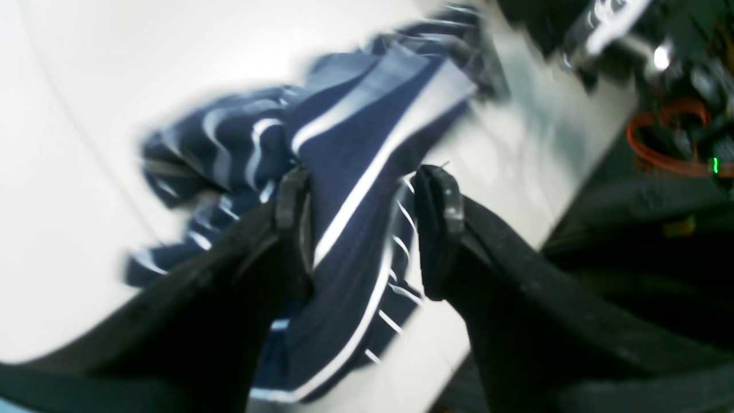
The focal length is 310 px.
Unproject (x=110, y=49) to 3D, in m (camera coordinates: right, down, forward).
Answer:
(-0.206, -0.126, 0.240)

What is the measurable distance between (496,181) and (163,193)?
355mm

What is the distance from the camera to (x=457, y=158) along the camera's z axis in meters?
0.379

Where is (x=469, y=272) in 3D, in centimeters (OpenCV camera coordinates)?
(2.4, 1.5, 7.7)

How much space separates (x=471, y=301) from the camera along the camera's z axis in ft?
0.259

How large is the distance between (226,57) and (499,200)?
335 millimetres

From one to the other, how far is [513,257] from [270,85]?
283mm

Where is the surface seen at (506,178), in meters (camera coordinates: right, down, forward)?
(0.176, -0.042, 0.410)

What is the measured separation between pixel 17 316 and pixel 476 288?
243 mm

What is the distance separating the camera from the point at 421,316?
0.925ft

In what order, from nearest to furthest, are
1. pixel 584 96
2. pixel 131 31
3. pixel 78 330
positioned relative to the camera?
pixel 78 330 → pixel 131 31 → pixel 584 96

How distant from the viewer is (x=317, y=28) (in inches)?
13.31

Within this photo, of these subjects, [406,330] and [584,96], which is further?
[584,96]

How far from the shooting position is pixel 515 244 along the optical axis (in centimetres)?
7.3

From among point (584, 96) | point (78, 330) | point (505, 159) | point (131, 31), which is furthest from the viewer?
point (584, 96)

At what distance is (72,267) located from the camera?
7.29 inches

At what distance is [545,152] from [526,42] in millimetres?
236

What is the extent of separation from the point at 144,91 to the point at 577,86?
691 millimetres

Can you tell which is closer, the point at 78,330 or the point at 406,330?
the point at 78,330

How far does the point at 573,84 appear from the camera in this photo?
59.4cm

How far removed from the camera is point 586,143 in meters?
0.543

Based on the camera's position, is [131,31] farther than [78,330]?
Yes

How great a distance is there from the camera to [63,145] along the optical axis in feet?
0.671
